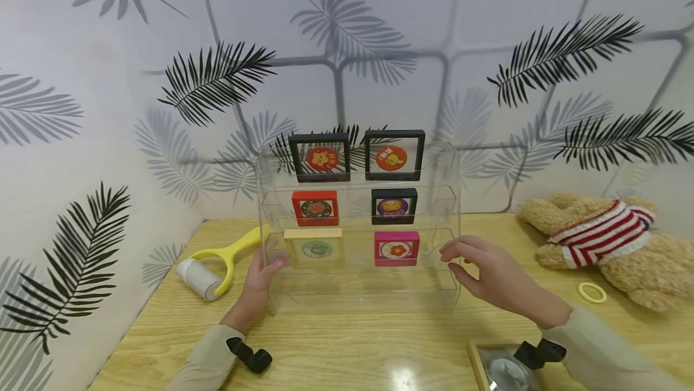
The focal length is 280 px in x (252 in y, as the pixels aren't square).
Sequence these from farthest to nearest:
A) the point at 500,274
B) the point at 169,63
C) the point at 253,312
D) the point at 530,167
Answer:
the point at 530,167 → the point at 169,63 → the point at 253,312 → the point at 500,274

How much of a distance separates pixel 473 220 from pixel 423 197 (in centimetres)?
13.8

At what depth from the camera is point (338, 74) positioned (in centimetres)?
49.9

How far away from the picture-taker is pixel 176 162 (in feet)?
1.988

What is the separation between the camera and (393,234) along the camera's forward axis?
44.5 centimetres

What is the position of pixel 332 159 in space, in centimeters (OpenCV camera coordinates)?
(-2.2, -6.6, 45.0)

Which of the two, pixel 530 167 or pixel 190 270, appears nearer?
pixel 190 270

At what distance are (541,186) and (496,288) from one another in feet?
1.423

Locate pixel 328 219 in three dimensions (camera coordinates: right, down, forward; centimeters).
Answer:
(-2.9, 4.5, 47.5)

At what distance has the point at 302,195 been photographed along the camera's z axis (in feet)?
1.453

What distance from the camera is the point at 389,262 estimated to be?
1.534 feet

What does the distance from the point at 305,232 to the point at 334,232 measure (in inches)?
1.76

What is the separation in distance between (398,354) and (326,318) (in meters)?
0.130

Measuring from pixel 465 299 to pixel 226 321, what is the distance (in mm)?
394

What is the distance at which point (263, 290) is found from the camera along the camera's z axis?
1.419ft

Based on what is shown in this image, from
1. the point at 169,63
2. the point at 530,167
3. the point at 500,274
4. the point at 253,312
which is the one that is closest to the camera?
the point at 500,274

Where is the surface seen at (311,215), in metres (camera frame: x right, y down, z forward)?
(-0.058, 0.036, 0.469)

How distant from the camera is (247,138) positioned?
57.5 centimetres

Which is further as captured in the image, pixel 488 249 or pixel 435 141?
pixel 435 141

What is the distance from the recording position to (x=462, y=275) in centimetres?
38.4

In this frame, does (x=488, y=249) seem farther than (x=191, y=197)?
No

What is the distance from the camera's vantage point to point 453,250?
375 millimetres

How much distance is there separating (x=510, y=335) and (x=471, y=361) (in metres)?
0.081
